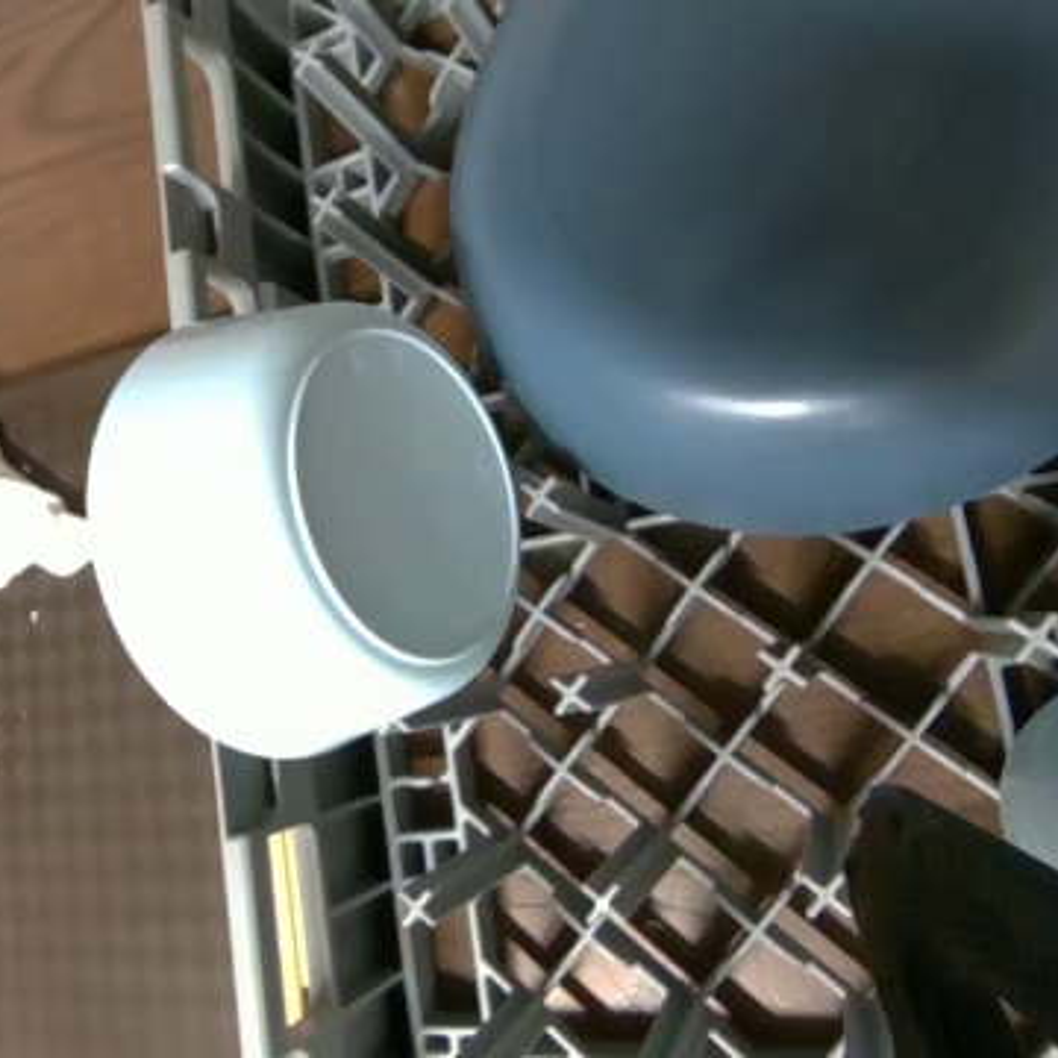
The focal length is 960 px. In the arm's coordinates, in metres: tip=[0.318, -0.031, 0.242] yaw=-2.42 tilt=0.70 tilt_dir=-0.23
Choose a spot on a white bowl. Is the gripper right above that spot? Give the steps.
White bowl: pixel (315, 530)
Going straight down, the gripper lands at: (724, 717)
Offset right in the image ≈ -0.055 m
Offset up in the image ≈ 0.046 m
Image right, in the arm's axes = (cos(yaw), sin(yaw)) = (cos(-2.42), sin(-2.42)) = (-0.751, -0.661)
Image up, in the arm's axes = (-sin(yaw), cos(yaw)) = (0.661, -0.751)
Move = offset right × image right + offset up × image up = -0.055 × (-0.751, -0.661) + 0.046 × (0.661, -0.751) = (0.072, 0.002) m
New position = tip + move = (0.318, -0.031) + (0.072, 0.002) = (0.390, -0.029) m
Length of the move = √(0.072² + 0.002²) = 0.072 m
Lined up (within 0.02 m)? 0.072 ≥ 0.02, so no
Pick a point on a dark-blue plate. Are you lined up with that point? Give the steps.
Dark-blue plate: pixel (844, 251)
Going straight down, the gripper lands at: (724, 717)
Offset right in the image ≈ 0.044 m
Offset up in the image ≈ 0.113 m
Image right, in the arm's axes = (cos(yaw), sin(yaw)) = (cos(-2.42), sin(-2.42)) = (-0.751, -0.661)
Image up, in the arm's axes = (-sin(yaw), cos(yaw)) = (0.661, -0.751)
Move = offset right × image right + offset up × image up = 0.044 × (-0.751, -0.661) + 0.113 × (0.661, -0.751) = (0.042, -0.114) m
New position = tip + move = (0.318, -0.031) + (0.042, -0.114) = (0.360, -0.145) m
Length of the move = √(0.042² + (-0.114)²) = 0.121 m
Lined up (within 0.02 m)? 0.121 ≥ 0.02, so no
